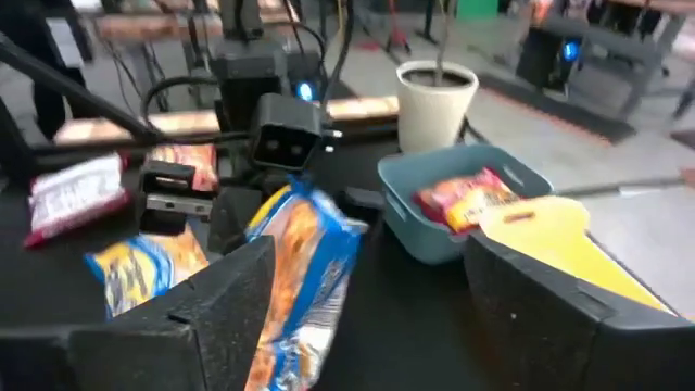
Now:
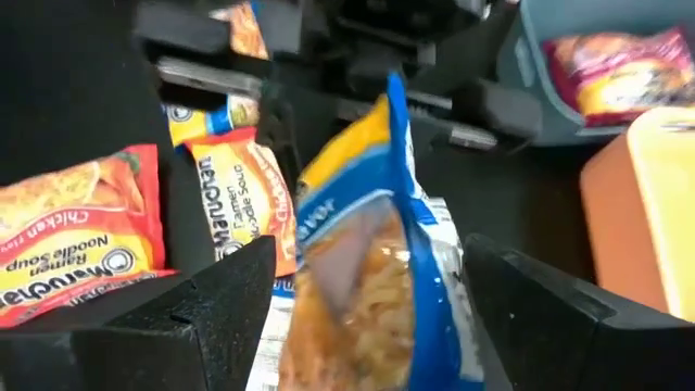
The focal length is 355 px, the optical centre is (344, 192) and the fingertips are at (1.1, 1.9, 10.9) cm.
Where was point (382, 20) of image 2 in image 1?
[278, 157]
